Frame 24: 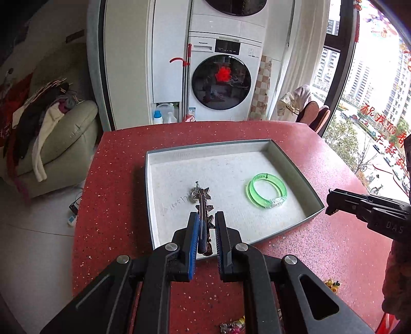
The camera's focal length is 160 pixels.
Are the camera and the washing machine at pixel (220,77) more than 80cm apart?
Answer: Yep
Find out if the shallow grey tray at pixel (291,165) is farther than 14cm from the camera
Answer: Yep
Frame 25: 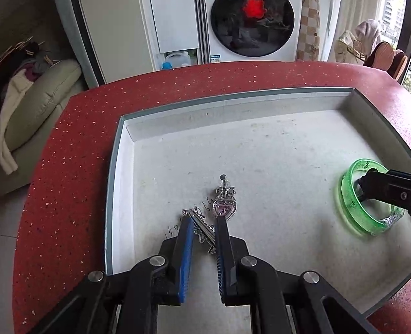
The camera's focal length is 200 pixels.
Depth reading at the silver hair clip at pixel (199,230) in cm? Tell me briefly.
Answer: Close to 13.5cm.
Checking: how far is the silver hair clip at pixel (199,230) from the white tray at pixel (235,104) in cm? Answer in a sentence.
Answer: The distance is about 12.7cm.
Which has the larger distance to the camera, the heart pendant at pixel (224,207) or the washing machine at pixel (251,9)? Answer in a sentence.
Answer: I think the washing machine.
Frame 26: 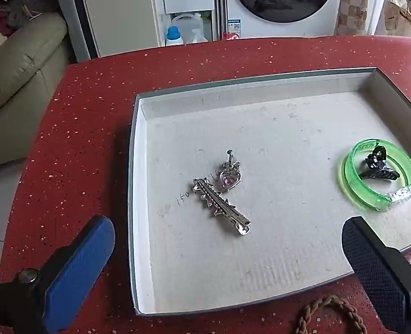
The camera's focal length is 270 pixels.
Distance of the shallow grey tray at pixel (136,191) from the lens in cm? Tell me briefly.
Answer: Around 20.8cm.
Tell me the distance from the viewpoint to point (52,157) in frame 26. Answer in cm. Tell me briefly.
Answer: Roughly 27.6cm from the viewpoint.
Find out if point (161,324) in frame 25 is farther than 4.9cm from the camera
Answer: Yep
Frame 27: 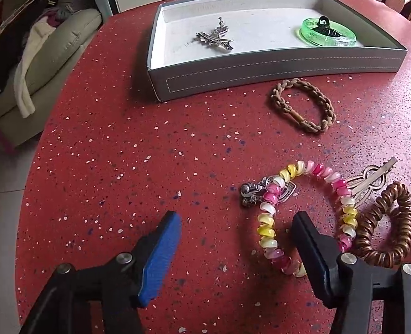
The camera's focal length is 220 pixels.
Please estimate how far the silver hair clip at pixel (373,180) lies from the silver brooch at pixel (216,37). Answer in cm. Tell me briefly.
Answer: About 21.6cm apart.
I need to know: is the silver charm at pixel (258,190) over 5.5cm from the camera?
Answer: Yep
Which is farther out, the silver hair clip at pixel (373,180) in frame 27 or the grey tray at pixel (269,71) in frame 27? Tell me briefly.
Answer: The grey tray, I'd say.
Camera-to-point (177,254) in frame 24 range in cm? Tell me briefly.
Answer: Around 7.2cm.
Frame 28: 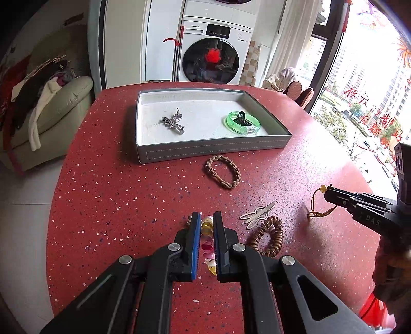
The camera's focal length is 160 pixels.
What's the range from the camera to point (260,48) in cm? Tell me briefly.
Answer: Close to 112.5cm.
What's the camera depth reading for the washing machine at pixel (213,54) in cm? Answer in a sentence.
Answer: The depth is 102.8cm.
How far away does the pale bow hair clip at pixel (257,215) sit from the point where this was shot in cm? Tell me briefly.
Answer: 19.5cm from the camera.
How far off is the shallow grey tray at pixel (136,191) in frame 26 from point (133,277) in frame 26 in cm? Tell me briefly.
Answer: Somewhere around 7.2cm.
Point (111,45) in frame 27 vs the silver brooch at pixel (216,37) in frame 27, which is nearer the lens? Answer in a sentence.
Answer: That would be the silver brooch at pixel (216,37) in frame 27.
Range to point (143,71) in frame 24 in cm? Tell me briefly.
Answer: Estimated at 70.8cm.
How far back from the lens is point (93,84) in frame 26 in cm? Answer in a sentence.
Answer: That's 35.7cm.
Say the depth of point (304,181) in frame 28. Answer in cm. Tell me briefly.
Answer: Maybe 25.6cm.
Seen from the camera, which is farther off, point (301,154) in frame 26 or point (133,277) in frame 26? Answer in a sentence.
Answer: Point (301,154) in frame 26 is the farther one.
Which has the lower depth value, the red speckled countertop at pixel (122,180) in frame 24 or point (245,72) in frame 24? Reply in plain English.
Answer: Should be the red speckled countertop at pixel (122,180) in frame 24.
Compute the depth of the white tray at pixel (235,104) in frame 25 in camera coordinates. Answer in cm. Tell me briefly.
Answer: Looks like 19.5cm.
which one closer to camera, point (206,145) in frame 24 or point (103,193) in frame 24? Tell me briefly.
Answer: Going with point (103,193) in frame 24.
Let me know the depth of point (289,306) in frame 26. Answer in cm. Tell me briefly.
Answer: 16.8cm, roughly.
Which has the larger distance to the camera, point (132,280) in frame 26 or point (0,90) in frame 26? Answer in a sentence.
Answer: That's point (0,90) in frame 26.
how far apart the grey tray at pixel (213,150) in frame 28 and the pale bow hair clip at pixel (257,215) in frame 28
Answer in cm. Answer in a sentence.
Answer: It comes to 11.8cm.
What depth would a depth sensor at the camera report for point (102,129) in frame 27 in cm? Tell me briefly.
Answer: About 18.8cm from the camera.
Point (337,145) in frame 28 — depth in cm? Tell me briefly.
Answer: About 39.7cm.
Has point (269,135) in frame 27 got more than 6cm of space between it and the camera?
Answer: Yep
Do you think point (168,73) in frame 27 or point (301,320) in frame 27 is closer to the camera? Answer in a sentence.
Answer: Point (301,320) in frame 27 is the nearer one.
